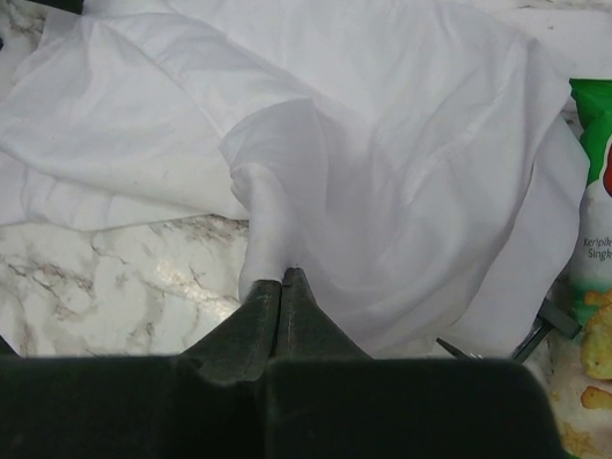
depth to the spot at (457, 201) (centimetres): 28.1
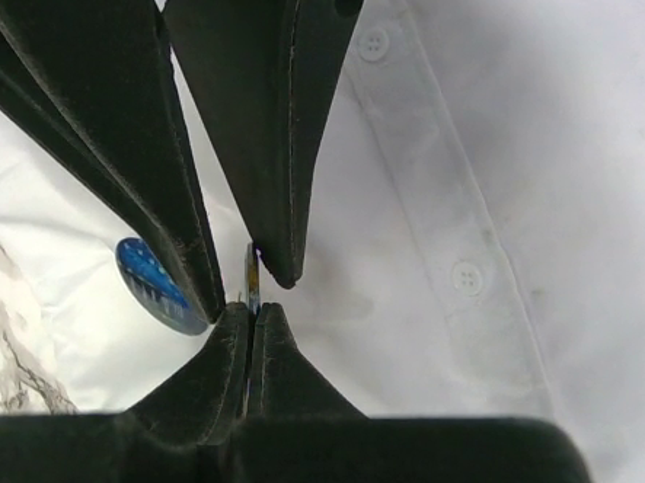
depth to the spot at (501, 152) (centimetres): 18.5
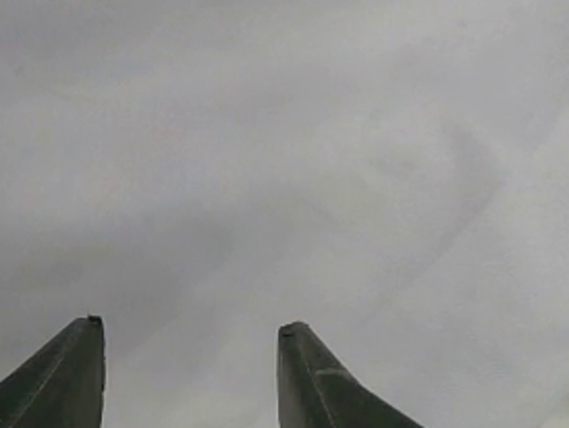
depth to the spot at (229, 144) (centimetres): 17.6
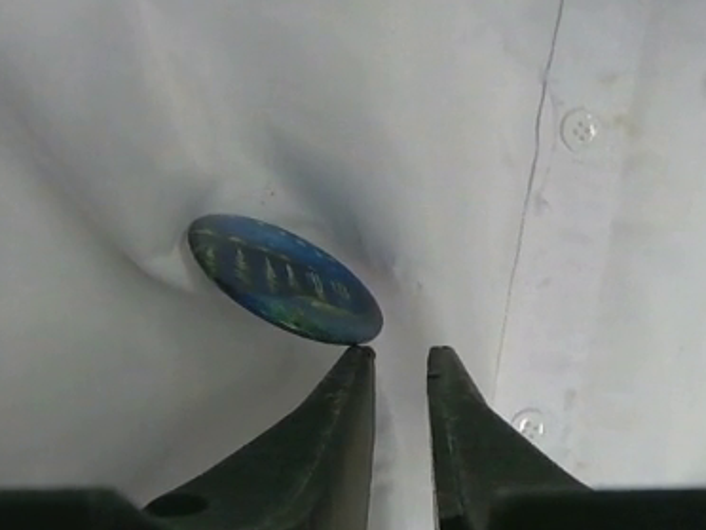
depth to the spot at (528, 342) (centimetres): 19.9
